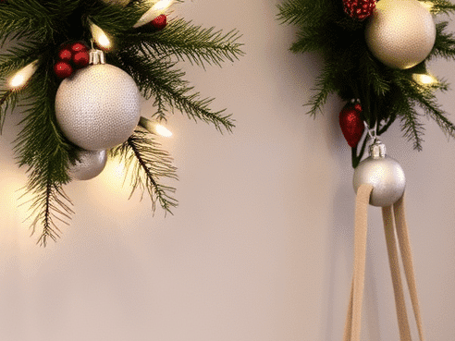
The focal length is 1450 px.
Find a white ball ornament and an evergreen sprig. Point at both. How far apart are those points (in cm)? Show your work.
White ball ornament: pixel (98, 105), depth ≈ 108.9 cm
Evergreen sprig: pixel (70, 15), depth ≈ 112.6 cm
Difference across the image ≈ 7.3 cm
Depth difference = 112.6 − 108.9 = 3.7 cm
Straight-line distance = √(difference across the image² + depth difference²) = √(7.3² + 3.7²) = 8.2 cm
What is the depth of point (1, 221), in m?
1.147
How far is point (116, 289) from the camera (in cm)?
121.8
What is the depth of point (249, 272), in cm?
132.2
